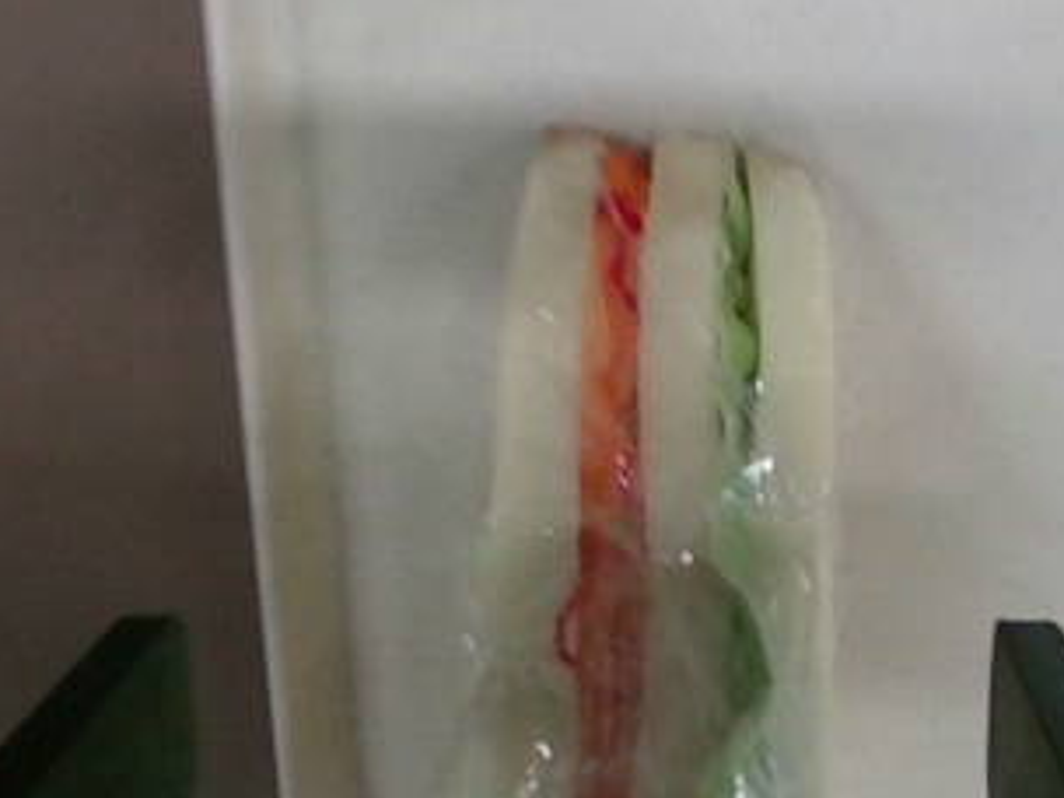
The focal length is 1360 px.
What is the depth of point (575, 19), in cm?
22.5
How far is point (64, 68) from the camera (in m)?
0.243
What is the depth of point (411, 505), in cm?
24.8
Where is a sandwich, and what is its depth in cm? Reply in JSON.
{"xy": [659, 498], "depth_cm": 19.2}
